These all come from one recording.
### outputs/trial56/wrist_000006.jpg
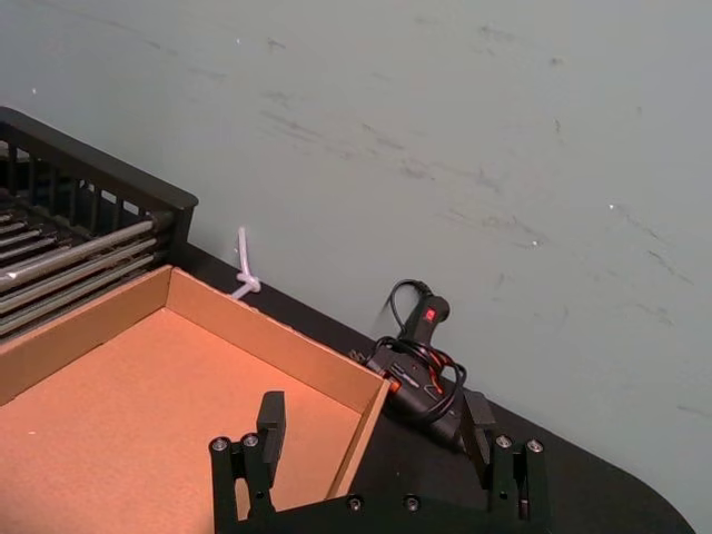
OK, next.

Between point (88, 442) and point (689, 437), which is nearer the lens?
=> Point (88, 442).
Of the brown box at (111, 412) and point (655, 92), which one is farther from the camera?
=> Point (655, 92).
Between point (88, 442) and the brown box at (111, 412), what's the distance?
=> 24 millimeters.
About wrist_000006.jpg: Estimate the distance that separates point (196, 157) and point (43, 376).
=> 254 millimeters.
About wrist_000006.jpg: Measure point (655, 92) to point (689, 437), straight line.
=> 301 millimeters.
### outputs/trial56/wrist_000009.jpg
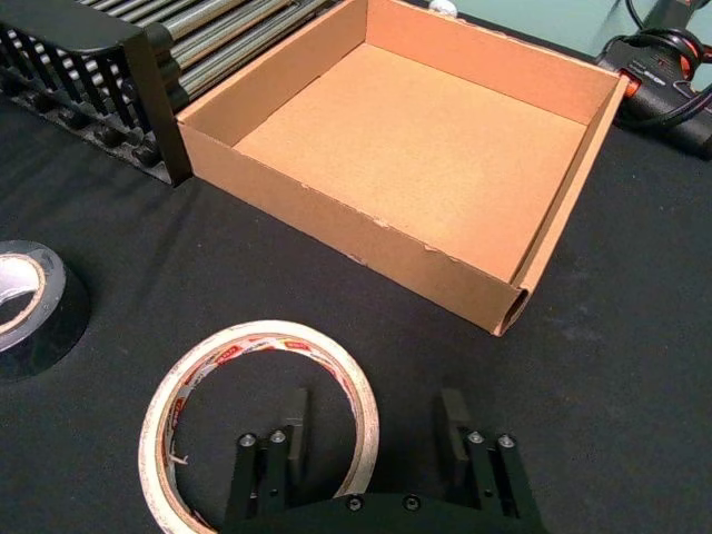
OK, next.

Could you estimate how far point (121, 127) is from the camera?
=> 256 millimeters.
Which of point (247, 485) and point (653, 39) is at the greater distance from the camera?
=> Point (653, 39).
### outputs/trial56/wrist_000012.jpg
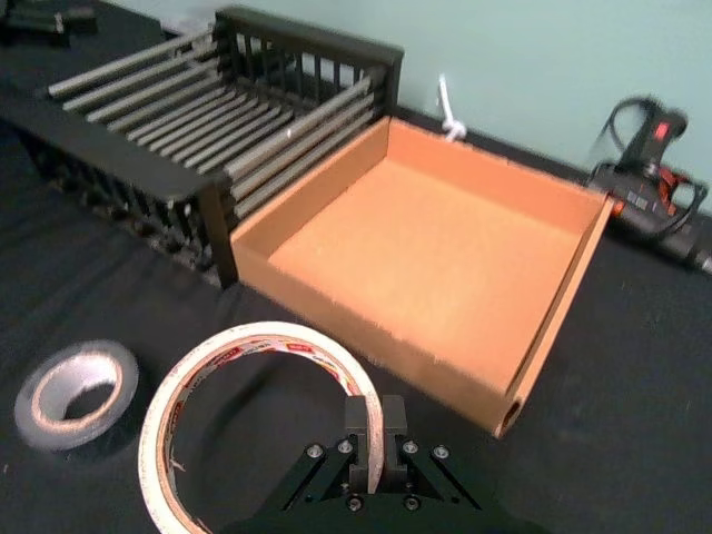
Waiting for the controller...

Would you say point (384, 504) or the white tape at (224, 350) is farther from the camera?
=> The white tape at (224, 350).
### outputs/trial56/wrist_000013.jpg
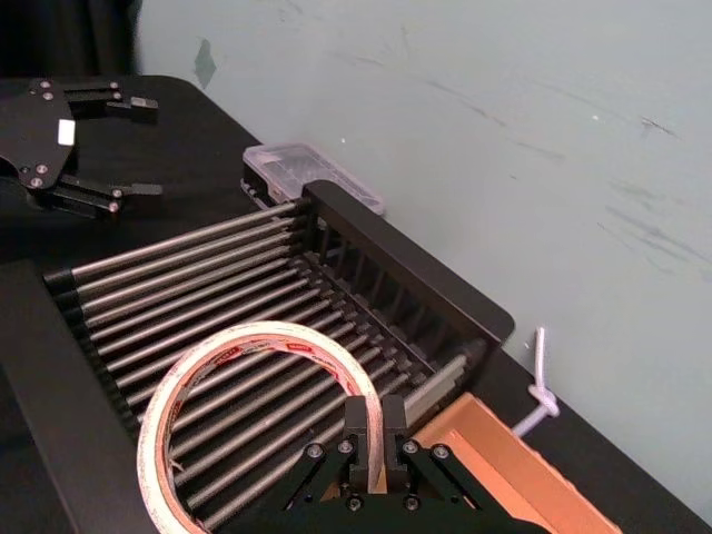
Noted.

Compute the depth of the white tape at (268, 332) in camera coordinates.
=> 192 millimeters.
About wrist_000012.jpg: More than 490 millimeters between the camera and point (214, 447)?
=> Nope.
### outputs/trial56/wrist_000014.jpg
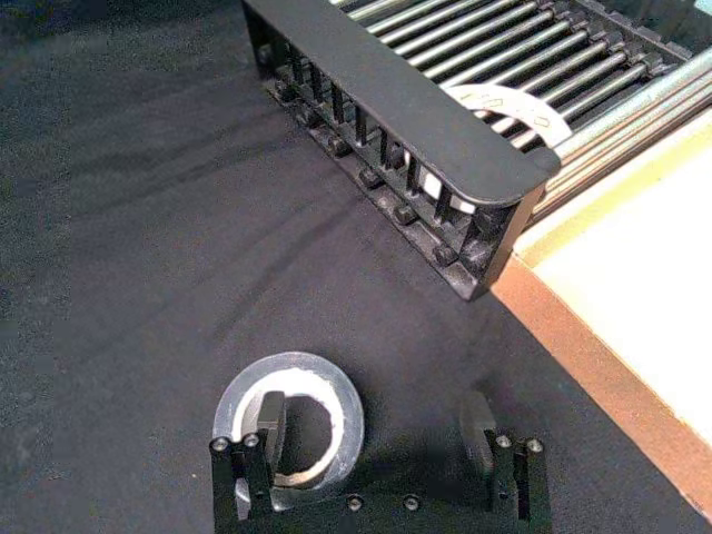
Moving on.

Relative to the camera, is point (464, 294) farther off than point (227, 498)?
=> Yep.
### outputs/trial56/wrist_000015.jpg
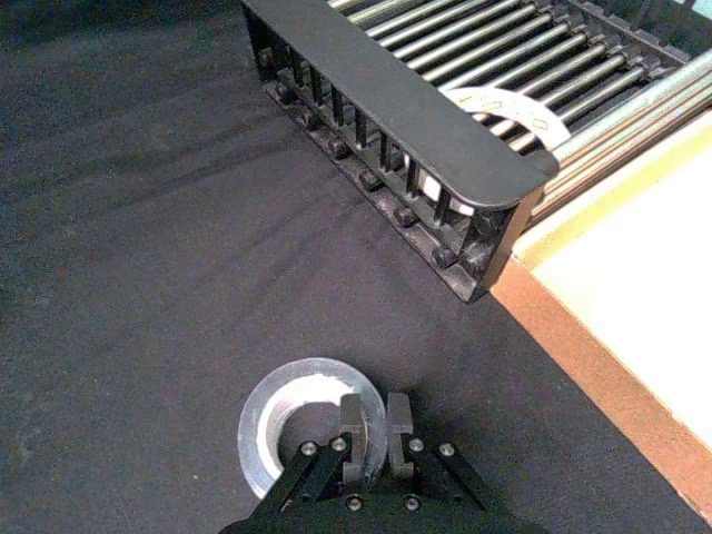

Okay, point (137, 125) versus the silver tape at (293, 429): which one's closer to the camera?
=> The silver tape at (293, 429).
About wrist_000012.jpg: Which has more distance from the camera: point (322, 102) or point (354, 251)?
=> Point (322, 102).
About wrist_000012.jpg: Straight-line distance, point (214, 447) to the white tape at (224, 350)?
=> 74 millimeters.
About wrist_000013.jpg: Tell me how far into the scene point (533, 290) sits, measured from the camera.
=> 377 millimeters.
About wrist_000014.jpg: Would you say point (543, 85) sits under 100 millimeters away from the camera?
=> Nope.
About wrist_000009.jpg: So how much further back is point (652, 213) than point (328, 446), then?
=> 85 millimeters.
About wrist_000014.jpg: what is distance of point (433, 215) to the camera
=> 222 millimeters.
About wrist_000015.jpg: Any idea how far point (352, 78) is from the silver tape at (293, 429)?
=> 151 millimeters.
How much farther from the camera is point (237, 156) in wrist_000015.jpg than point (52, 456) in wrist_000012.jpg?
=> 56 millimeters.
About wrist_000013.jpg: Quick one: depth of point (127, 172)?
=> 508 millimeters.
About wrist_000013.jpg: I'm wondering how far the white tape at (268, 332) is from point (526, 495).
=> 227 millimeters.
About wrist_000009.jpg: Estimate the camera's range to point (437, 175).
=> 271 millimeters.
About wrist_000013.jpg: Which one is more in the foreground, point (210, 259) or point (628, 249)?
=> Point (628, 249).
